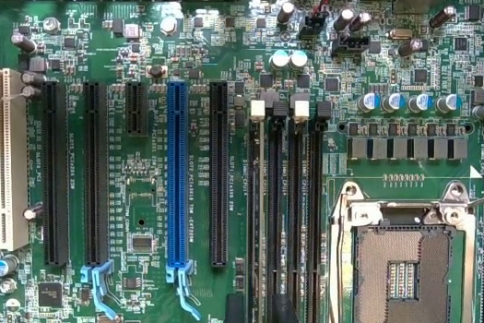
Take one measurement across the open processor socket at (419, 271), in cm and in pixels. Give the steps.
Physical span ≈ 7.8 cm
Opposite edges: (330, 271), (474, 271)
Apparent span = 474 − 330 = 144 px
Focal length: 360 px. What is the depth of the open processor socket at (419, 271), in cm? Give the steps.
Distance from the camera = focal length × physical span ÷ apparent span = 360 × 7.8 ÷ 144 = 19.5 cm
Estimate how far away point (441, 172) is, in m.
0.189
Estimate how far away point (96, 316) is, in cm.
18.8
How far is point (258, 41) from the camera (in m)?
0.186
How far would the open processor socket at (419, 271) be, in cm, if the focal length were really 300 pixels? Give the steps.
Distance from the camera = focal length × physical span ÷ apparent span = 300 × 7.8 ÷ 144 = 16.2 cm
